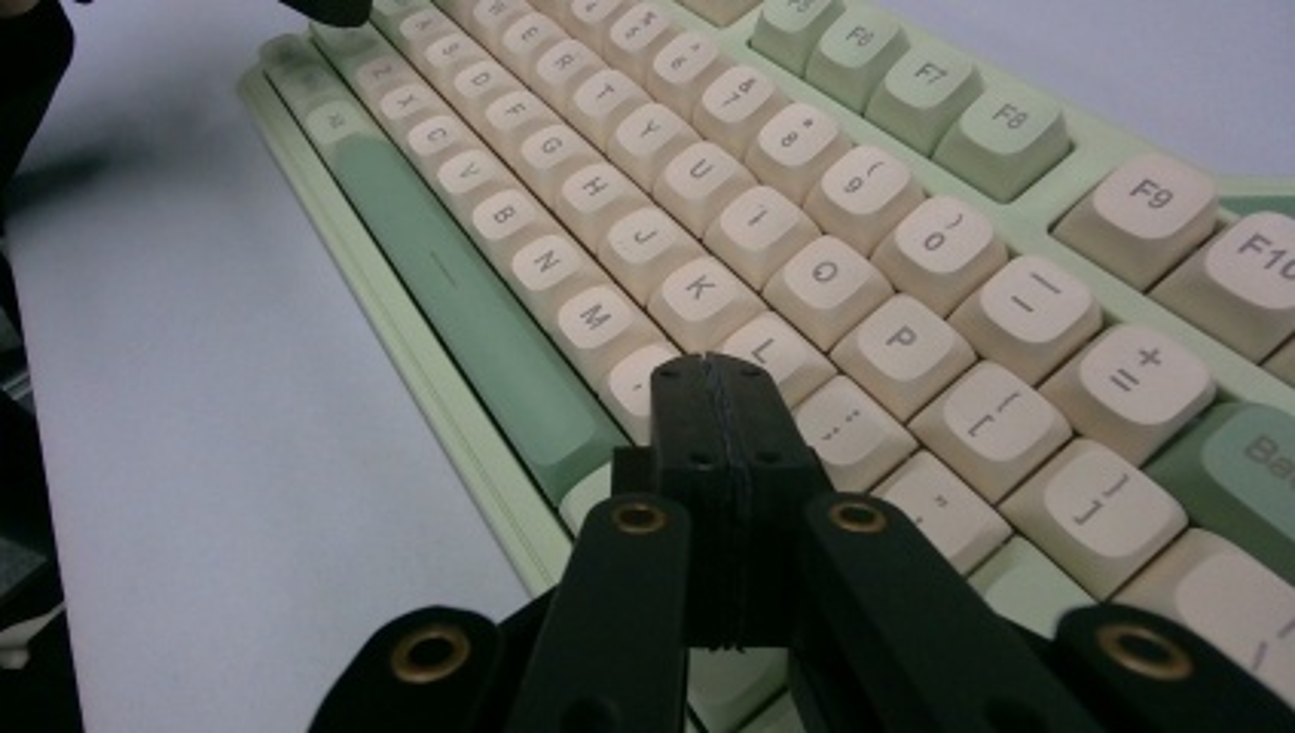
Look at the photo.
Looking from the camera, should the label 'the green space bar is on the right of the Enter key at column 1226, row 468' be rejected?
yes
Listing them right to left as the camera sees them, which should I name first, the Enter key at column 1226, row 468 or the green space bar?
the Enter key
